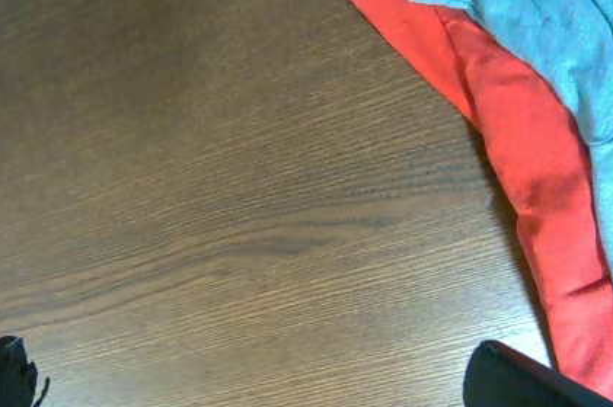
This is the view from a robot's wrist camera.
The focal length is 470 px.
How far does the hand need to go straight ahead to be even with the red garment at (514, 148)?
14.2 centimeters
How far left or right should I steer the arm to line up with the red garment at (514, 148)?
12.7 centimeters to the right
